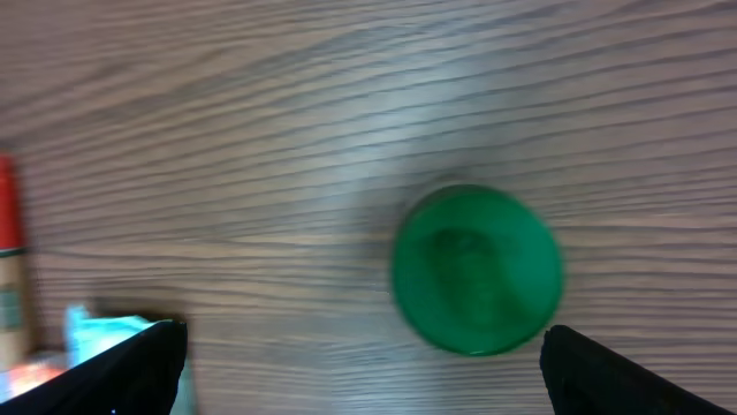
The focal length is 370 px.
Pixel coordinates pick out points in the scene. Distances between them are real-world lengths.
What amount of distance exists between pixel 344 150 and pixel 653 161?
172mm

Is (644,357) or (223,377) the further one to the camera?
(223,377)

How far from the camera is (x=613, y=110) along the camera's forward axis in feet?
0.66

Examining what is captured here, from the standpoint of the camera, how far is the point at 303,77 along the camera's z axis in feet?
0.73

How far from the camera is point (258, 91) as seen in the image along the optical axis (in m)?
0.23

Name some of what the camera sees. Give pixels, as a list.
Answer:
- cap (475,284)

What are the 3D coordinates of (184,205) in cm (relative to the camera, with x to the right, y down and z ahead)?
(-11.9, 0.0, 24.6)

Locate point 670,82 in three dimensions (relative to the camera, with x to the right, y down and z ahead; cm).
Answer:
(16.2, -6.5, 19.6)

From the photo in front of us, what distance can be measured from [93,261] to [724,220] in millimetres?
394

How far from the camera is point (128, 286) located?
0.856ft

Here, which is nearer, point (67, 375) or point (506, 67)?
point (67, 375)

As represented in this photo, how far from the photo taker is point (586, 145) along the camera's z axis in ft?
0.68

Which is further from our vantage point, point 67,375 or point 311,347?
point 311,347

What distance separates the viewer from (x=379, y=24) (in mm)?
213

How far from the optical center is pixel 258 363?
0.25m

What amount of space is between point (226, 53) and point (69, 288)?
0.20 meters

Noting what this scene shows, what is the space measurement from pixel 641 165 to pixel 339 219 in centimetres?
17.4

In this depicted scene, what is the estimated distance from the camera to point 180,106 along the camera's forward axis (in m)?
0.24
